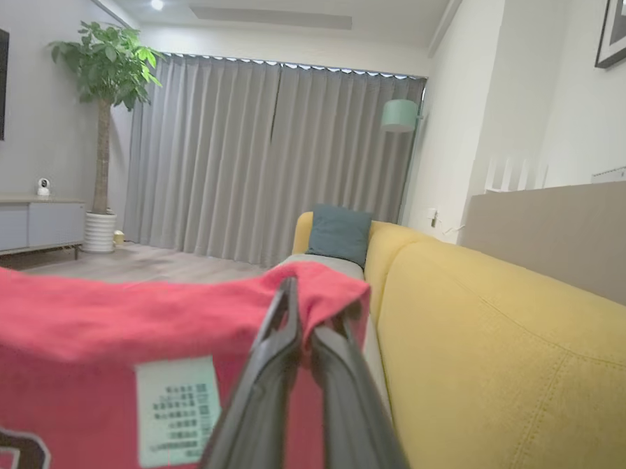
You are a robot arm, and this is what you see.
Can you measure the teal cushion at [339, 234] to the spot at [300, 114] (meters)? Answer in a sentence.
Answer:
From the teal cushion at [339, 234] to the spot at [300, 114] it is 1.576 meters.
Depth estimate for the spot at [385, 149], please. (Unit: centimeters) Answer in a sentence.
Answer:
The range from the camera to the spot at [385, 149] is 352.7 centimeters.
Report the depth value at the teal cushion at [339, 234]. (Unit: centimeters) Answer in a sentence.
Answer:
In camera coordinates, the teal cushion at [339, 234] has a depth of 264.7 centimeters.
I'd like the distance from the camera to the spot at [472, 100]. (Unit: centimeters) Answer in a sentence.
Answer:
The spot at [472, 100] appears at a camera distance of 181.2 centimeters.
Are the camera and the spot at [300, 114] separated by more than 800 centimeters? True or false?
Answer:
false
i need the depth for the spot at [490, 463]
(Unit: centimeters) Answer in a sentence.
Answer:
Seen from the camera, the spot at [490, 463] lies at a depth of 35.9 centimeters.
